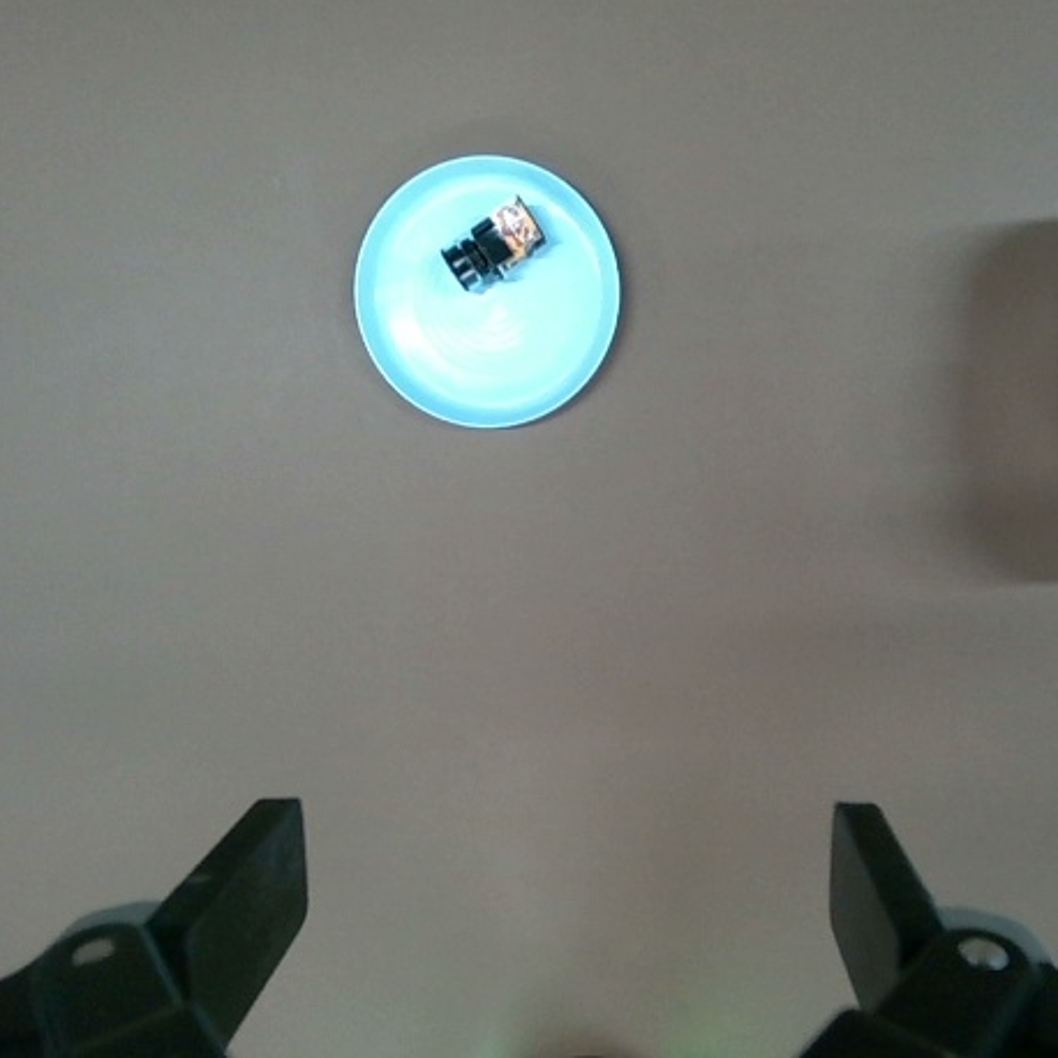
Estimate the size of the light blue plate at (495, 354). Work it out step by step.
Real span ≈ 18.3 cm
Opposite edges: (486, 158), (486, 426)
Span in pixels = 426 - 158 = 268 px
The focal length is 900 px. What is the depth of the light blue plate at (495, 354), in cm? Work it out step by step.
Depth = focal length · real span / span in pixels = 900 · 18.3 / 268 = 61.5 cm
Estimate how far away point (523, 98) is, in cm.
61.8
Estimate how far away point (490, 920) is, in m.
0.694
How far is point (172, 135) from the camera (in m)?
0.626
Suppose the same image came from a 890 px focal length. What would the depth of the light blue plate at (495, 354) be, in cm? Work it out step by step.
Depth = focal length · real span / span in pixels = 890 · 18.3 / 268 = 60.8 cm
